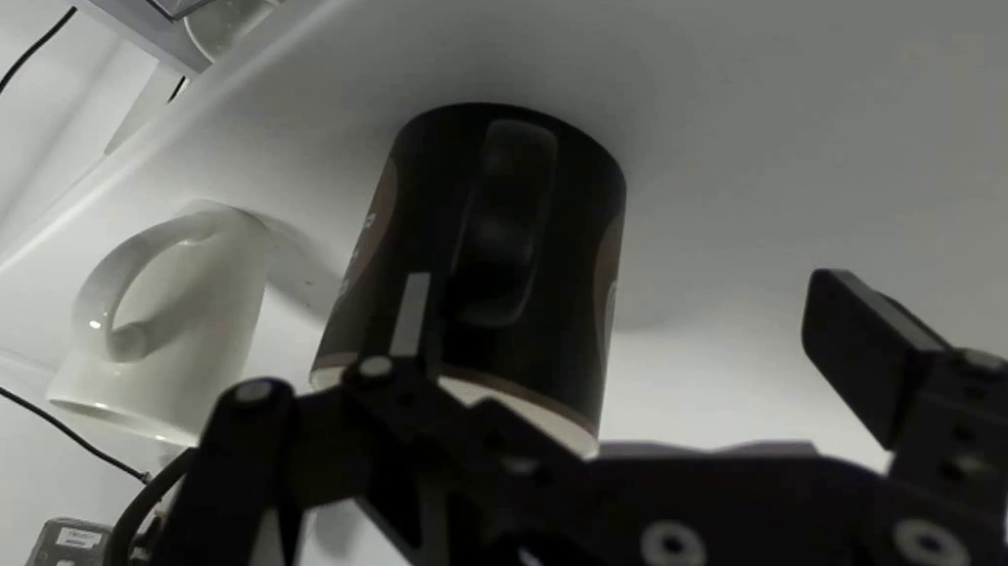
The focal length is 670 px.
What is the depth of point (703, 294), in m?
0.291
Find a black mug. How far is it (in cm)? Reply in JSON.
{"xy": [479, 285], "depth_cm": 16.9}
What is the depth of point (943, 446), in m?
0.087
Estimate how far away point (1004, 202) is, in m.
0.200
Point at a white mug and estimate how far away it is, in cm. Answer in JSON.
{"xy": [165, 313], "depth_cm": 27.2}
